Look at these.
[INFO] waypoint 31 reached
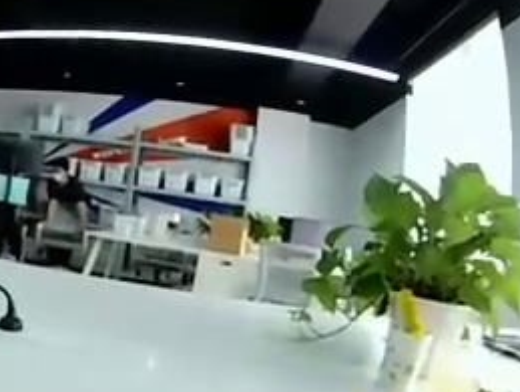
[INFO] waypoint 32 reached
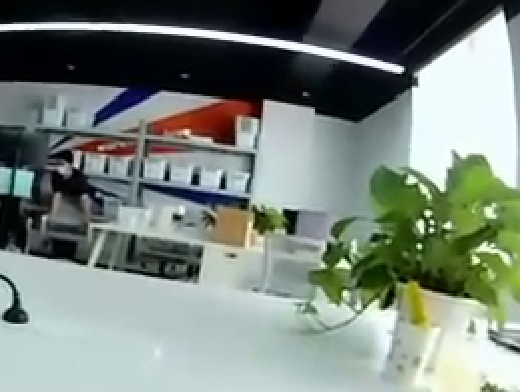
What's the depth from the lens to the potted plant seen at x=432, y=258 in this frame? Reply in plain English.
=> Maybe 66.1 centimetres.
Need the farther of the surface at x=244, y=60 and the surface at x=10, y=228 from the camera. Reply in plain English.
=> The surface at x=244, y=60, I'd say.
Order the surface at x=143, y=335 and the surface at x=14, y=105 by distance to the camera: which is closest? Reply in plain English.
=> Closer: the surface at x=143, y=335
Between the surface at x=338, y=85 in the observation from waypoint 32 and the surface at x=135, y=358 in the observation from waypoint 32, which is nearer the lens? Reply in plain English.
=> the surface at x=135, y=358 in the observation from waypoint 32
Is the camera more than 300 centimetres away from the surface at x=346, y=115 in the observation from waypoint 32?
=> yes
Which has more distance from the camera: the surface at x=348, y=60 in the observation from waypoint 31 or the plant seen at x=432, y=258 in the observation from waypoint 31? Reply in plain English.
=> The surface at x=348, y=60 in the observation from waypoint 31 sits farther back.
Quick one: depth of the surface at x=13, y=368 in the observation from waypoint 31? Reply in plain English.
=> Somewhere near 37.4 centimetres.
